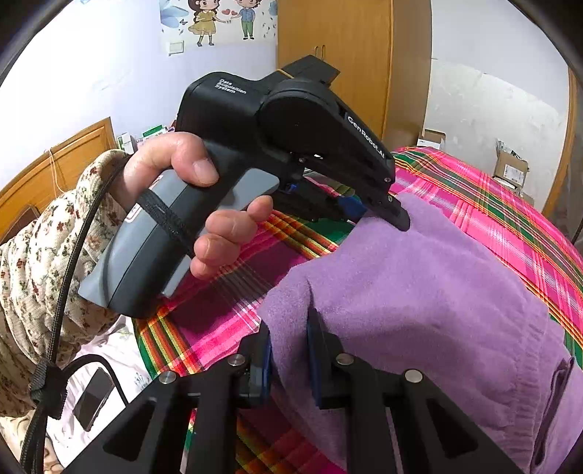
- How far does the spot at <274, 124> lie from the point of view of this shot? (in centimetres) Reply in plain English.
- The spot at <274, 124> has a depth from the camera of 10.4 centimetres.
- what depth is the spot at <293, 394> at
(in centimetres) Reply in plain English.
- The distance between the lens and the spot at <293, 394> is 8.5 centimetres.
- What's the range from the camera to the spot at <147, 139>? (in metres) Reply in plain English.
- The range from the camera to the spot at <147, 139> is 0.903 metres.
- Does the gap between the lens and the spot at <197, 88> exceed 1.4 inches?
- Yes
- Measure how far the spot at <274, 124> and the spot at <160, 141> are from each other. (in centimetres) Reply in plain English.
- The estimated distance from the spot at <160, 141> to the spot at <274, 124> is 6.1 centimetres.
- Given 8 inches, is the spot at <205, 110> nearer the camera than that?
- Yes
